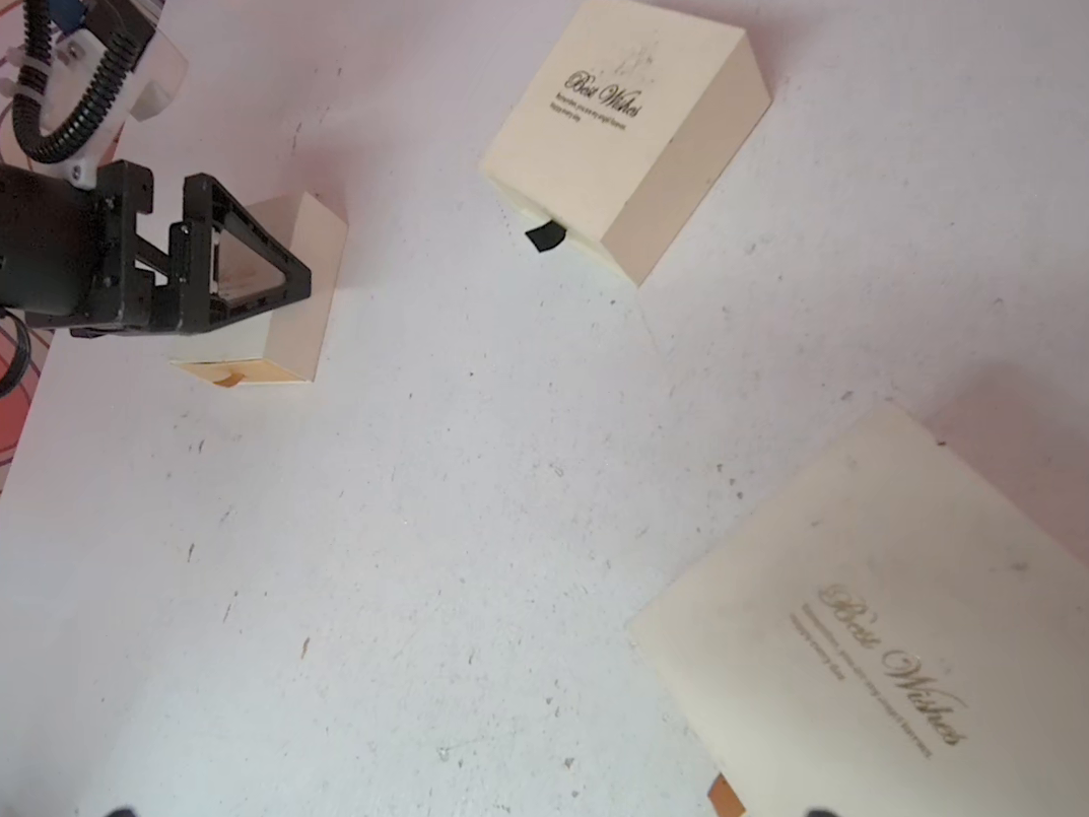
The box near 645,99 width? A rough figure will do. 3 inches
